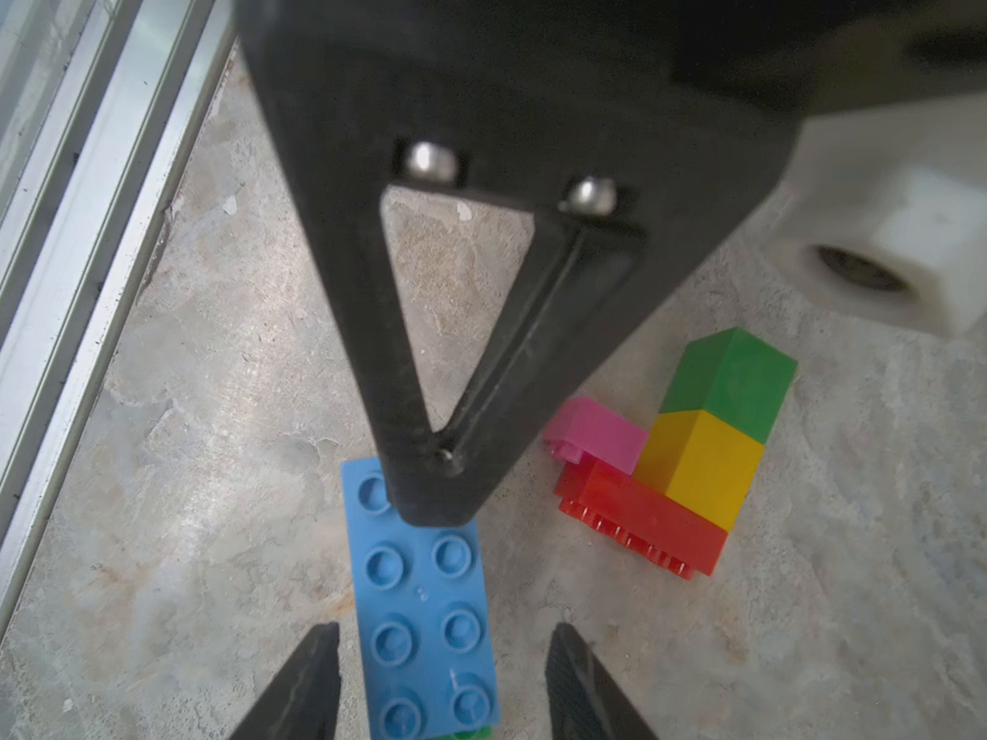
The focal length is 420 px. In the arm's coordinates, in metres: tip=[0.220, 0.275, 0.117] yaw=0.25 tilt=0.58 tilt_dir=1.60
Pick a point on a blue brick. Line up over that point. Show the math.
Blue brick: pixel (421, 602)
Spot straight below the gripper: (443, 639)
Offset right in the picture ≈ -0.004 m
Offset up in the picture ≈ 0.007 m
Picture right, in the arm's axes = (cos(yaw), sin(yaw)) = (cos(0.25), sin(0.25)) = (0.969, 0.247)
Picture up, in the arm's axes = (-sin(yaw), cos(yaw)) = (-0.247, 0.969)
Move = offset right × picture right + offset up × picture up = -0.004 × (0.969, 0.247) + 0.007 × (-0.247, 0.969) = (-0.006, 0.006) m
Target = tip + move = (0.220, 0.275) + (-0.006, 0.006) = (0.214, 0.281) m
Distance to move = √((-0.006)² + 0.006²) = 0.008 m
Lined up before the move (within 0.02 m)? 0.008 < 0.02, so yes
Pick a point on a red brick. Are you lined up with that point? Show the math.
Red brick: pixel (637, 523)
Spot straight below the gripper: (443, 639)
Offset right in the picture ≈ 0.093 m
Offset up in the picture ≈ 0.011 m
Picture right, in the arm's axes = (cos(yaw), sin(yaw)) = (cos(0.25), sin(0.25)) = (0.969, 0.247)
Picture up, in the arm's axes = (-sin(yaw), cos(yaw)) = (-0.247, 0.969)
Move = offset right × picture right + offset up × picture up = 0.093 × (0.969, 0.247) + 0.011 × (-0.247, 0.969) = (0.087, 0.034) m
Target = tip + move = (0.220, 0.275) + (0.087, 0.034) = (0.307, 0.309) m
Distance to move = √(0.087² + 0.034²) = 0.093 m
Lined up (within 0.02 m)? 0.093 ≥ 0.02, so no
